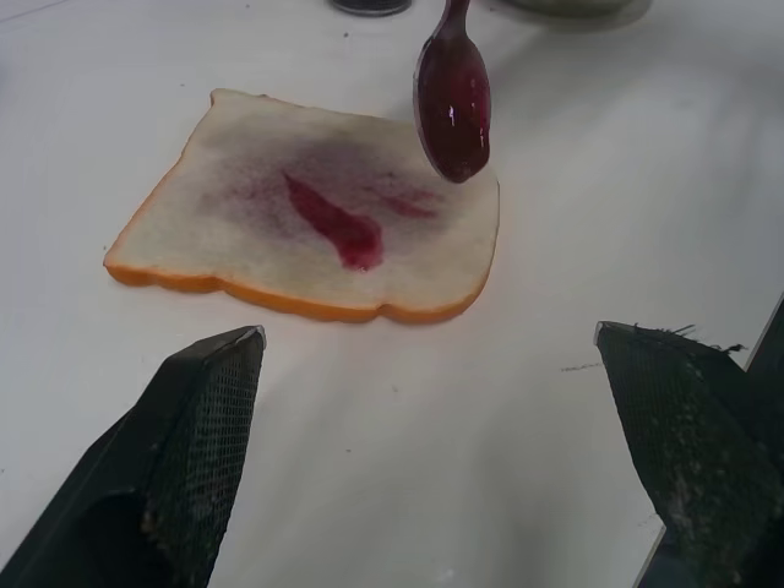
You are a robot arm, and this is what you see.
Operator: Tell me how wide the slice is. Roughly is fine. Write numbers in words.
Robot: One hundred twenty-seven millimetres.
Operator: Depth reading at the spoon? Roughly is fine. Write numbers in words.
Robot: One hundred thirty-seven millimetres.
